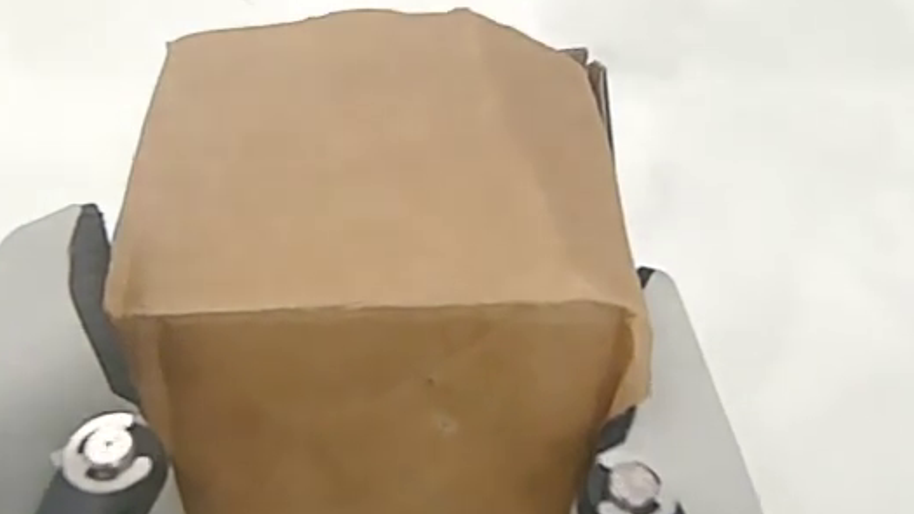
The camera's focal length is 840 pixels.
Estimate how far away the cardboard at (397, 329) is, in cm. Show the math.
Physical size ≈ 6.1 cm
Opposite edges: (133, 368), (642, 294)
Size in the image = √((642 - 133)² + (368 - 294)²) = 514 px
Depth = focal length × physical size / size in the image = 840 × 6.1 / 514 = 10.0 cm
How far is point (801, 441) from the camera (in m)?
0.23
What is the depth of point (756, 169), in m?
0.28
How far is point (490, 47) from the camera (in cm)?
13.4
